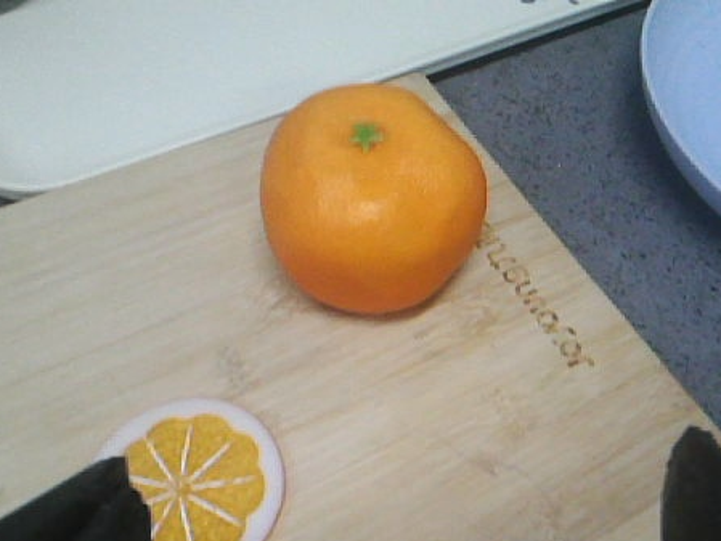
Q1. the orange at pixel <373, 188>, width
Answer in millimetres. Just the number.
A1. 74

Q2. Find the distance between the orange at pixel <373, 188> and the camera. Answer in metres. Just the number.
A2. 0.236

